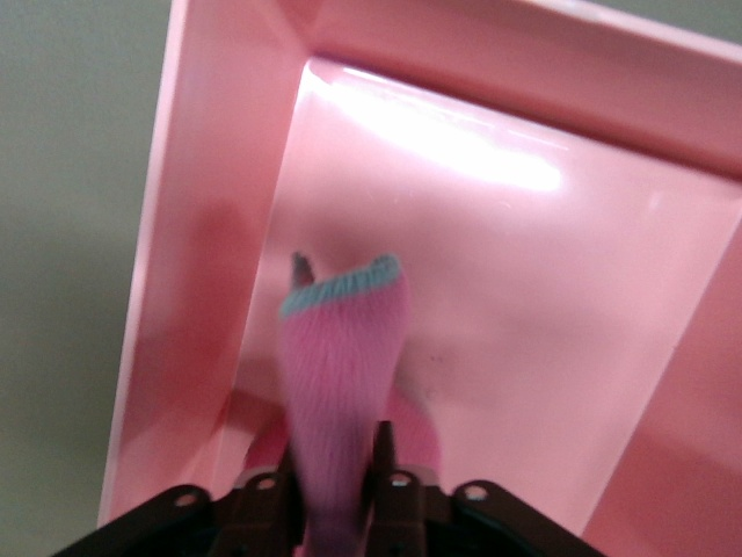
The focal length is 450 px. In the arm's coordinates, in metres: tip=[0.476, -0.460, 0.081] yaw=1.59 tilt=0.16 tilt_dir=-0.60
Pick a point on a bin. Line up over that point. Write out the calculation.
Bin: at (196, 233)
Going straight down, the gripper lands at: (344, 443)
Gap right in the picture ≈ -0.055 m
Gap up in the picture ≈ 0.075 m
Picture right, in the arm's axes = (cos(yaw), sin(yaw)) = (cos(1.59), sin(1.59)) = (-0.019, 1.000)
Picture up, in the arm's axes = (-sin(yaw), cos(yaw)) = (-1.000, -0.019)
Move = gap right · picture right + gap up · picture up = -0.055 · (-0.019, 1.000) + 0.075 · (-1.000, -0.019) = (-0.074, -0.056) m
New position = tip + move = (0.476, -0.460) + (-0.074, -0.056) = (0.402, -0.516) m
Length of the move = √((-0.074)² + (-0.056)²) = 0.093 m
Lined up already (within 0.02 m)? 0.093 ≥ 0.02, so no
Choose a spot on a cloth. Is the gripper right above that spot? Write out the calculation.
Cloth: at (341, 347)
Going straight down, the gripper lands at: (344, 443)
Gap right in the picture ≈ 0.004 m
Gap up in the picture ≈ 0.046 m
Picture right, in the arm's axes = (cos(yaw), sin(yaw)) = (cos(1.59), sin(1.59)) = (-0.019, 1.000)
Picture up, in the arm's axes = (-sin(yaw), cos(yaw)) = (-1.000, -0.019)
Move = gap right · picture right + gap up · picture up = 0.004 · (-0.019, 1.000) + 0.046 · (-1.000, -0.019) = (-0.046, 0.003) m
New position = tip + move = (0.476, -0.460) + (-0.046, 0.003) = (0.430, -0.457) m
Length of the move = √((-0.046)² + 0.003²) = 0.046 m
Lined up (within 0.02 m)? 0.046 ≥ 0.02, so no
